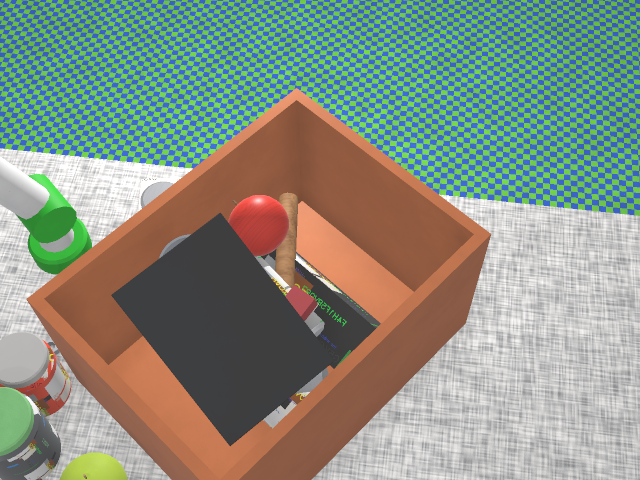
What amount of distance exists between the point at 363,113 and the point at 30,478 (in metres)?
1.405

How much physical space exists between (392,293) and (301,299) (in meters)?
0.198

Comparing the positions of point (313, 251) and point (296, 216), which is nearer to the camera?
point (296, 216)

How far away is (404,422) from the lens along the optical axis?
1.087 metres

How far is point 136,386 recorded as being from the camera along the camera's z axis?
111.3cm

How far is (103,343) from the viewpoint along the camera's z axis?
1085 millimetres

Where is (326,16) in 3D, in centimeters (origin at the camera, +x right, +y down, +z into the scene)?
(1.8, -60.2, 240.1)

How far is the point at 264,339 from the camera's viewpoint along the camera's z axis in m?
0.865

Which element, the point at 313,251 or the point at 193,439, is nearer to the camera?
the point at 193,439

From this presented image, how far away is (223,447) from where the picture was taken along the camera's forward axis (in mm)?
1070

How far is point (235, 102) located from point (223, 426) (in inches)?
58.94

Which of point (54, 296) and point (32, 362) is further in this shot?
point (32, 362)

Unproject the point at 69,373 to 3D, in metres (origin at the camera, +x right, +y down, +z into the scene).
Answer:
(-0.317, 0.169, 1.126)

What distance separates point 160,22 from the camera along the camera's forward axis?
2398 millimetres

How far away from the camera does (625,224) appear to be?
1231 mm

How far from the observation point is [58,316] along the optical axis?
3.026 ft

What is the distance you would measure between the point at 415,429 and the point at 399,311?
0.228 meters
